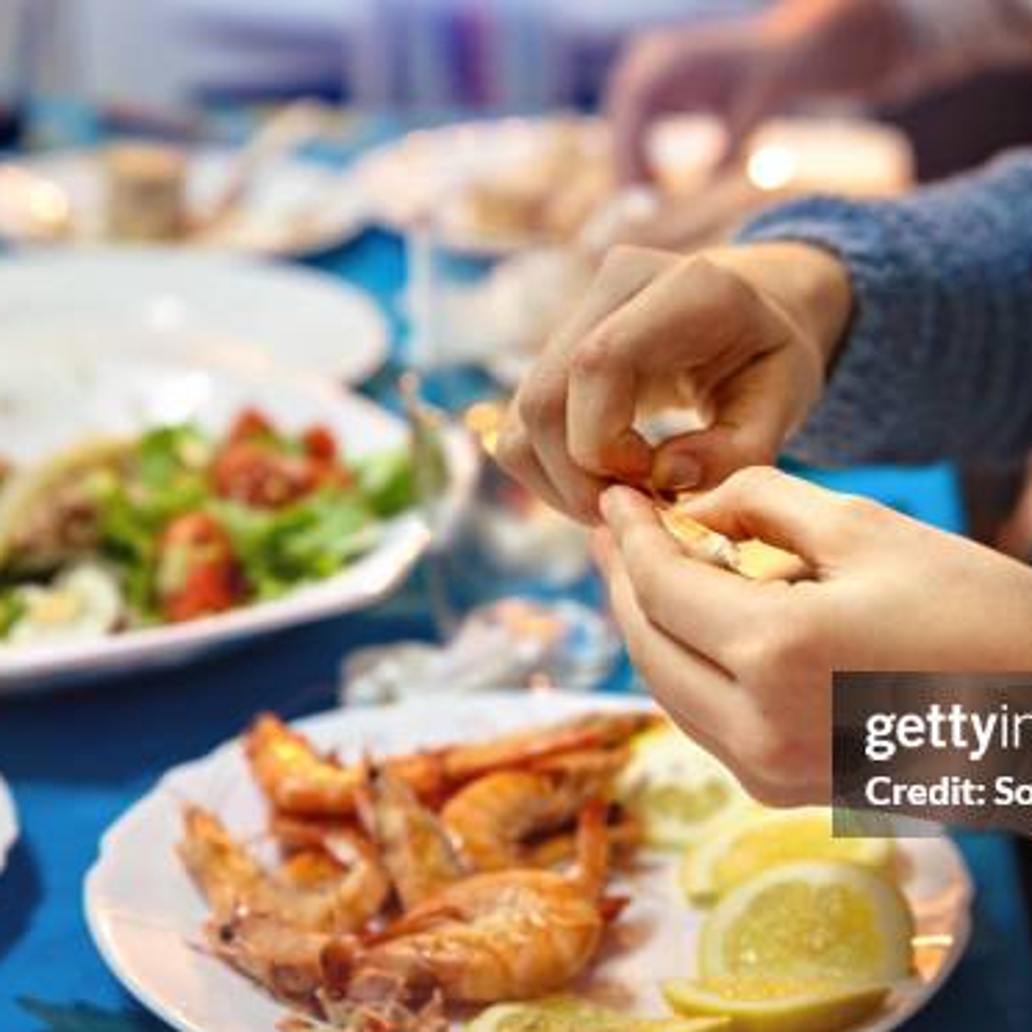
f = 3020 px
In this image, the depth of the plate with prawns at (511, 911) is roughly 739 millimetres.
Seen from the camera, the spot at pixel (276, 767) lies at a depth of 807 millimetres.
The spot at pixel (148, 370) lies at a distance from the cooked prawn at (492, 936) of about 416 millimetres.
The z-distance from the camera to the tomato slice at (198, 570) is 930 millimetres.
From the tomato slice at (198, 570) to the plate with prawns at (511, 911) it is 234 millimetres.
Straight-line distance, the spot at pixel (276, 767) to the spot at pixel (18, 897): 75 millimetres.
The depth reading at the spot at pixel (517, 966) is 726 millimetres.
